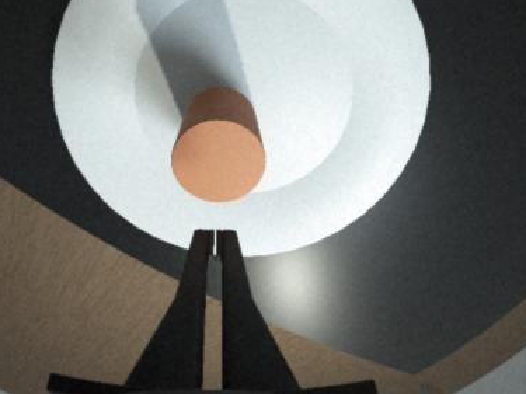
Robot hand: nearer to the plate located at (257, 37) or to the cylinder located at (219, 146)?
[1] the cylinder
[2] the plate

[1]

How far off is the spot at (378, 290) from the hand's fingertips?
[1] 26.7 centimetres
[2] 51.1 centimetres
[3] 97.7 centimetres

[1]

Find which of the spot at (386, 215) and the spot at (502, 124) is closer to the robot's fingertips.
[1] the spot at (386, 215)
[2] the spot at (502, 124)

[1]

